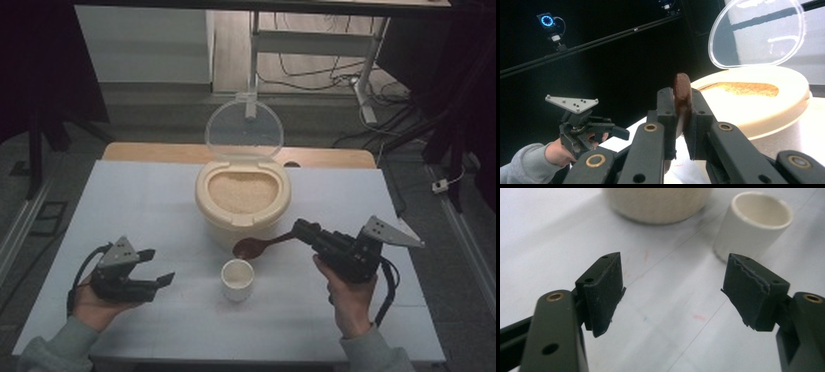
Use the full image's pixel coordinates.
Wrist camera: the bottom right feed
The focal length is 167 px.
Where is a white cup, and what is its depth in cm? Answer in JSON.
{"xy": [753, 226], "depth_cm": 16.2}
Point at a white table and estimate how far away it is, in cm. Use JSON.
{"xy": [557, 234], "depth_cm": 23.1}
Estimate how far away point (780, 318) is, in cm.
7.6
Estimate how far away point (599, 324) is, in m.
0.082
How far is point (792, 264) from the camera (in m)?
0.227
